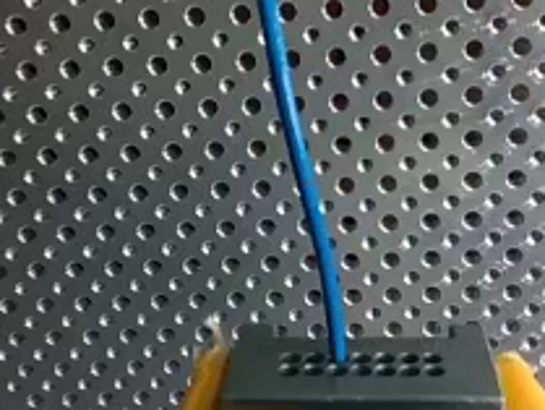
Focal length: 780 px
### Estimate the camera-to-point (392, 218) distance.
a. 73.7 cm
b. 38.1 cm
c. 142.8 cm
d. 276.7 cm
b

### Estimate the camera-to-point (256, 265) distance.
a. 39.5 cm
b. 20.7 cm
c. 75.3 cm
a

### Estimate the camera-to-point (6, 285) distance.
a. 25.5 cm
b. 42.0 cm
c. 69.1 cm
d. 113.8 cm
b

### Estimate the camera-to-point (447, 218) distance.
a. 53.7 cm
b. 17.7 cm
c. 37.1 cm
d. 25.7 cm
c

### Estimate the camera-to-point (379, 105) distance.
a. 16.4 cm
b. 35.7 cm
b

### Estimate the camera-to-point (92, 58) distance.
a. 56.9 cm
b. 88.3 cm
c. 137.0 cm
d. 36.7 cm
d

